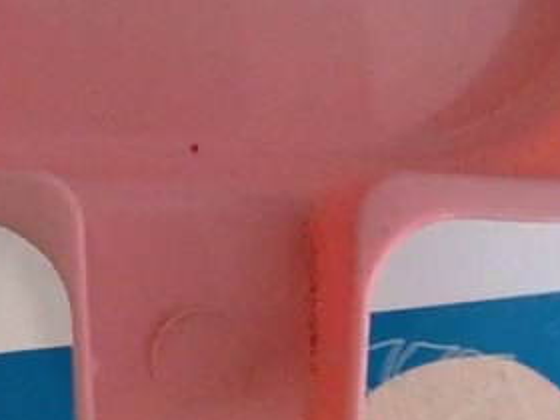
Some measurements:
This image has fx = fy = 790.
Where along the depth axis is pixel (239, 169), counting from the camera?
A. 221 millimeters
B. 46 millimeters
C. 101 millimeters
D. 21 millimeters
C. 101 millimeters
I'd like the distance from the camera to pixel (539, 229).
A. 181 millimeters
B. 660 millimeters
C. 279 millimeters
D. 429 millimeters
B. 660 millimeters
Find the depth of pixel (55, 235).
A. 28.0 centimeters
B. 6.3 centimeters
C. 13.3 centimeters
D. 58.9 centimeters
B. 6.3 centimeters
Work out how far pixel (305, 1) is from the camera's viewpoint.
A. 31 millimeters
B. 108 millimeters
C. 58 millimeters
B. 108 millimeters
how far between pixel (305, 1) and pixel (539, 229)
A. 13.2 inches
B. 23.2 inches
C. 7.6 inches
B. 23.2 inches
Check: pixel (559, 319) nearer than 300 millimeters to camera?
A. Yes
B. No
B. No
